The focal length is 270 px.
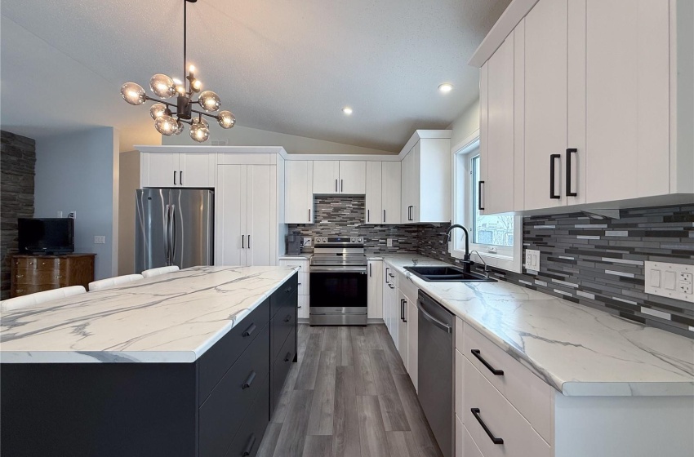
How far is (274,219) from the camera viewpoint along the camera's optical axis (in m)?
3.65

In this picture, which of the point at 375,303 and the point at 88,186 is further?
the point at 88,186

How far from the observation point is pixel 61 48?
269 centimetres

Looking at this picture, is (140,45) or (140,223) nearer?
(140,45)

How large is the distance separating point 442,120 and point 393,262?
5.27 ft

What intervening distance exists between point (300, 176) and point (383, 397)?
2926 mm

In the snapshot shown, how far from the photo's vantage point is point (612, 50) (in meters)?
0.79

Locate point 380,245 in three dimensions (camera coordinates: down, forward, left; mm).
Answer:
(255, 4180, -517)

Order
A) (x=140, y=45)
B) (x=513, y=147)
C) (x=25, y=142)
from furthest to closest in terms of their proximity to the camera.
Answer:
(x=25, y=142)
(x=140, y=45)
(x=513, y=147)

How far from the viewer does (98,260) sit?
438cm

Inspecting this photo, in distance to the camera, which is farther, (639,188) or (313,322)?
(313,322)

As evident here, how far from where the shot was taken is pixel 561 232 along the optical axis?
1.36 meters

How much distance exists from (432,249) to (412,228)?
29.7 inches

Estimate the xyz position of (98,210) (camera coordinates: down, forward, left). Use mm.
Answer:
(-282, 4402, 3995)

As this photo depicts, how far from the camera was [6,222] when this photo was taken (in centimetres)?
416

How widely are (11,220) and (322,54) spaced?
5535 millimetres

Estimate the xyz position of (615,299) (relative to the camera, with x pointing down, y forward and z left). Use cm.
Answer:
(28, 108, -105)

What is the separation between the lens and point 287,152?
4375mm

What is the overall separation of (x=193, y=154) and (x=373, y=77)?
2.64m

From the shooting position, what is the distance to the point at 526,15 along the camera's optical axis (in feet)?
3.86

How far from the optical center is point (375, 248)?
4.18 m

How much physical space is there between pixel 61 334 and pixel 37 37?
10.9 feet

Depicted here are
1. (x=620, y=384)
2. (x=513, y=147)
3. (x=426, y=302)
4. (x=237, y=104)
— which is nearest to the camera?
(x=620, y=384)
